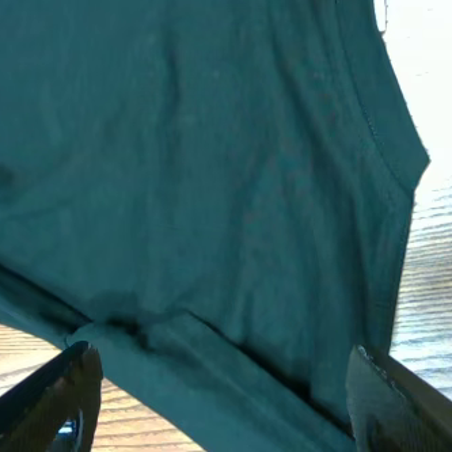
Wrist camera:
The separation between the fingertips and the collar @ (386, 147) measures 168 mm.
